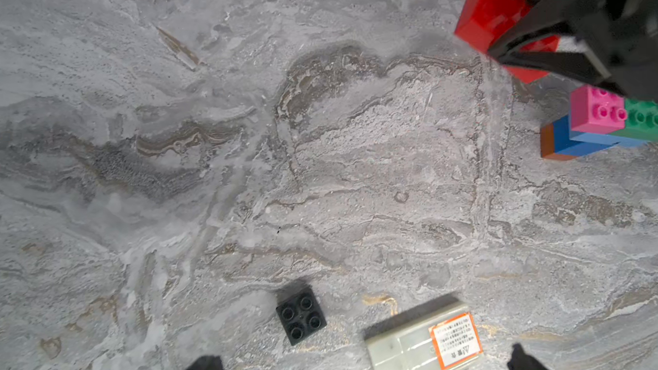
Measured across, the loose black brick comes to 31 mm.
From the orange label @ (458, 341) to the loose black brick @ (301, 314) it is 137 mm.
